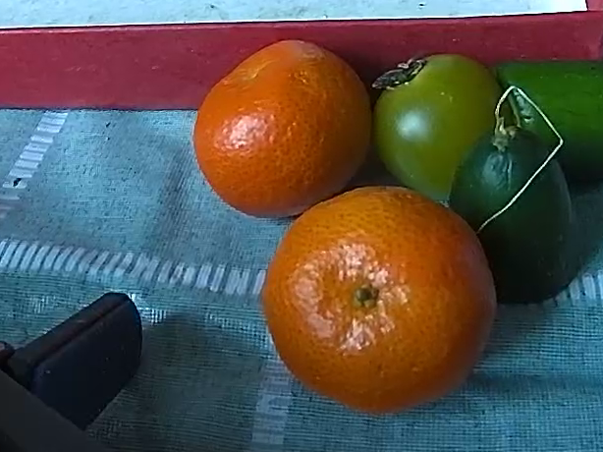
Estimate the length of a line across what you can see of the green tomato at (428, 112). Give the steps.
Actual span ≈ 3.4 cm
Edges: (390, 174), (463, 56)
Span in pixels = sqrt((463 - 390)^2 + (174 - 56)^2) = 139 px
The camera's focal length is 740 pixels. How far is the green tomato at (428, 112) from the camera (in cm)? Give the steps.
Depth = focal length * actual span / span in pixels = 740 * 3.4 / 139 = 18.1 cm
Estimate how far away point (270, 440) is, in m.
0.14
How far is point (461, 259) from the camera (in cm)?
13.0
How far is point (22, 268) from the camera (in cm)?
17.0
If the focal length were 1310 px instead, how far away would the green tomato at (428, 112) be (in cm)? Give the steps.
Depth = focal length * actual span / span in pixels = 1310 * 3.4 / 139 = 32.0 cm
